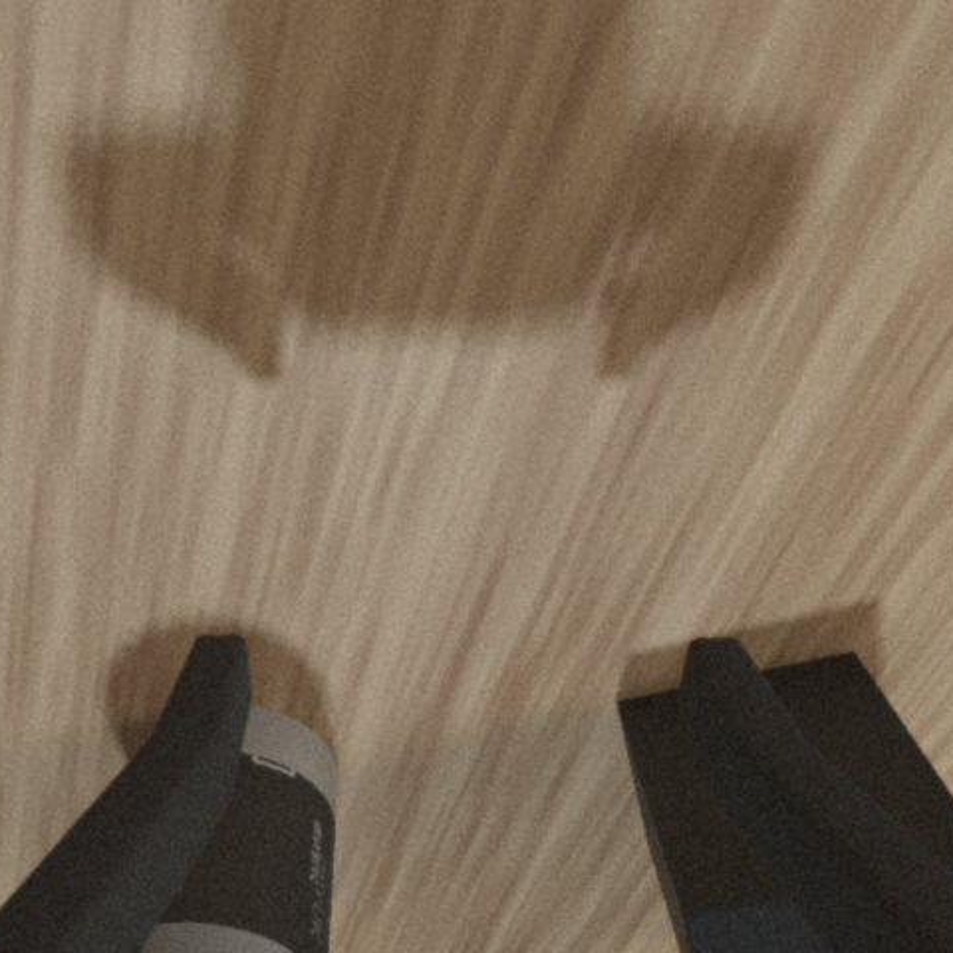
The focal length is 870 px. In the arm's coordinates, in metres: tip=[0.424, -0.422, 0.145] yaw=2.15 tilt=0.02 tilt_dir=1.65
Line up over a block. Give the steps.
Block: at (719, 860)
Where the gripper would land: (439, 441)
Offset right in the image ≈ 0.056 m
Offset up in the image ≈ -0.069 m
Image right, in the arm's axes = (cos(yaw), sin(yaw)) = (cos(2.15), sin(2.15)) = (-0.547, 0.837)
Image up, in the arm's axes = (-sin(yaw), cos(yaw)) = (-0.837, -0.547)
Move = offset right × image right + offset up × image up = 0.056 × (-0.547, 0.837) + (-0.069) × (-0.837, -0.547) = (0.027, 0.085) m
New position = tip + move = (0.424, -0.422) + (0.027, 0.085) = (0.451, -0.337) m
Distance to move = √(0.027² + 0.085²) = 0.089 m
Lined up before the move (within 0.02 m)? 0.089 ≥ 0.02, so no
